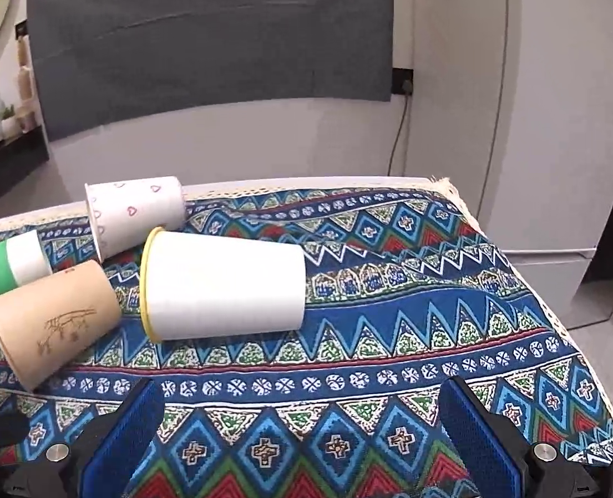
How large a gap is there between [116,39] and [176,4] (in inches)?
8.23

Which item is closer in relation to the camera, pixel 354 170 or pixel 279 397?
pixel 279 397

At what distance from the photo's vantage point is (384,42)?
2.901 feet

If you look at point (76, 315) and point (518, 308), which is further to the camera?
point (518, 308)

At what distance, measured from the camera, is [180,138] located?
0.982 m

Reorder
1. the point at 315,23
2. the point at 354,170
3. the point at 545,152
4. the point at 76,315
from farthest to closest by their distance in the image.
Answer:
the point at 354,170
the point at 315,23
the point at 545,152
the point at 76,315

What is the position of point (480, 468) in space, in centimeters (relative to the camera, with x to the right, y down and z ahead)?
(4.9, 5.9, 7.0)

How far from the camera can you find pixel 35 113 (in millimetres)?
834

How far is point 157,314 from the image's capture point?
16.8cm

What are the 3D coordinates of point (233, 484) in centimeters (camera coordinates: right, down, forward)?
(-3.5, 11.2, 13.2)

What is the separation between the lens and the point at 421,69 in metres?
0.883

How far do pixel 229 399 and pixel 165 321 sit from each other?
0.185 feet

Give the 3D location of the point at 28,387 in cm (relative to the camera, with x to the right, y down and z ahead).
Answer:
(-16.9, 7.9, 14.2)

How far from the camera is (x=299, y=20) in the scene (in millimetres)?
831

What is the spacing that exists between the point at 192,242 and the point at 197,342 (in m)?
0.068

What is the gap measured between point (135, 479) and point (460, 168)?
0.839 meters

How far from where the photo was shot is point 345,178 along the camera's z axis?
43.4 centimetres

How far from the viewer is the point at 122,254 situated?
293mm

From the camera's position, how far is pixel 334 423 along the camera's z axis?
0.162 meters

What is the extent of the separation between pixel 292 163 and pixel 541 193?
0.740m

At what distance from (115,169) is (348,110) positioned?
30.84 inches

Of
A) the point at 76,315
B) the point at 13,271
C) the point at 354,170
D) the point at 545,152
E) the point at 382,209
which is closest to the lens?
the point at 76,315
